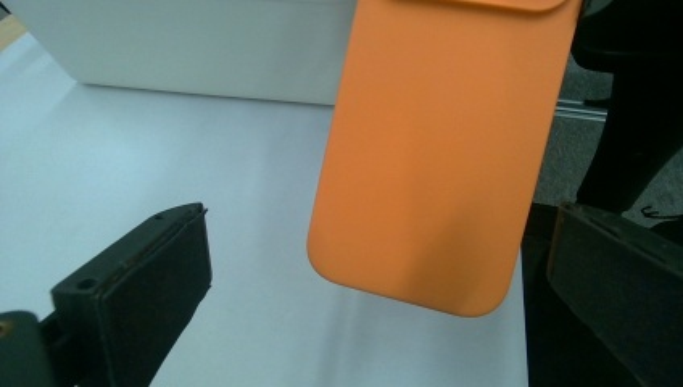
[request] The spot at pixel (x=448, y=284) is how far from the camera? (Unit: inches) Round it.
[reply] 5
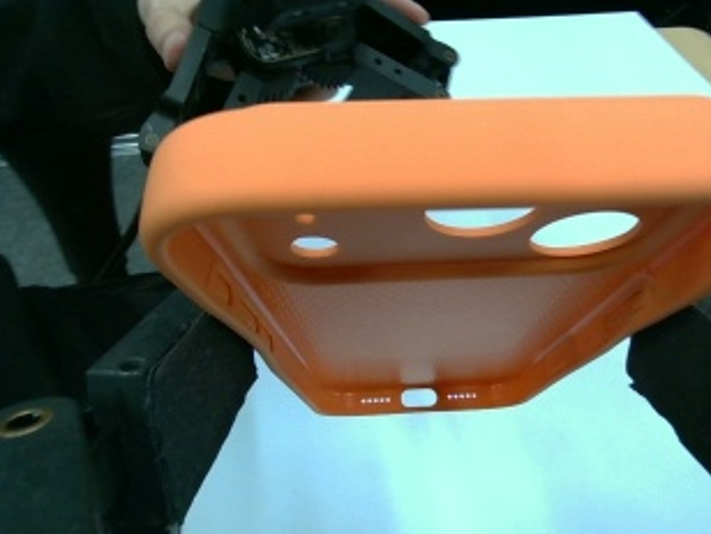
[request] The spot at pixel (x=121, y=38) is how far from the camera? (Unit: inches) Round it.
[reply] 11
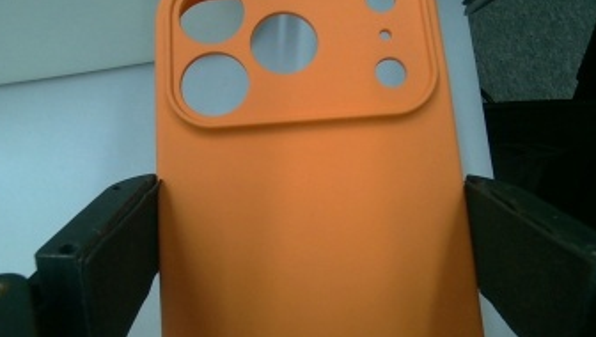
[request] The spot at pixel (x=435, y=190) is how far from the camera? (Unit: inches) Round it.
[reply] 3
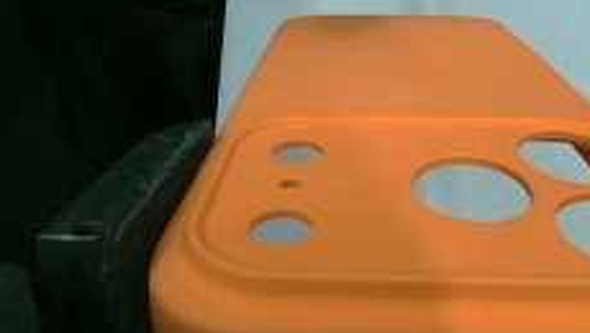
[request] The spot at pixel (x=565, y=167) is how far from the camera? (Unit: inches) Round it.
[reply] 9
